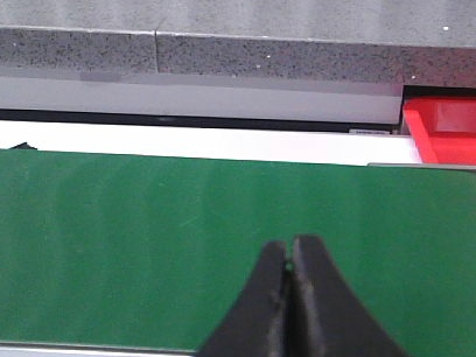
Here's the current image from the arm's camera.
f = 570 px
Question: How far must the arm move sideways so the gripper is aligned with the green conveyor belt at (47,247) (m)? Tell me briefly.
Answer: About 0.121 meters to the left, I think.

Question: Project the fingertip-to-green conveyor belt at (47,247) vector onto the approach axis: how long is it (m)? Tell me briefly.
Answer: 0.147 meters from the fingertips.

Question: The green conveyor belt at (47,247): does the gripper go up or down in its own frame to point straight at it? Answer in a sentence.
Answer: It's down.

